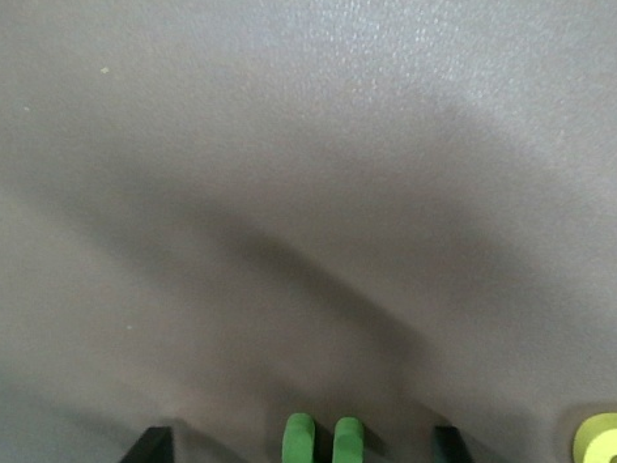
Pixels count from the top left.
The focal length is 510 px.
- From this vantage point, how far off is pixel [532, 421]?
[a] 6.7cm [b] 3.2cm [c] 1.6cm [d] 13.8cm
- [d] 13.8cm
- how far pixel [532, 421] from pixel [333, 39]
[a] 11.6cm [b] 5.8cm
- [a] 11.6cm
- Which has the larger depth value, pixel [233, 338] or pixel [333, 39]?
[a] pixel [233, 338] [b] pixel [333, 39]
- [a] pixel [233, 338]
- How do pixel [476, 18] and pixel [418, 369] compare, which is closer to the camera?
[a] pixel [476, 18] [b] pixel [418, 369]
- [a] pixel [476, 18]
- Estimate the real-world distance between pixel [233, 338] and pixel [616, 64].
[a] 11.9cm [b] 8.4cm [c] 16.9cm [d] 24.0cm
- [a] 11.9cm
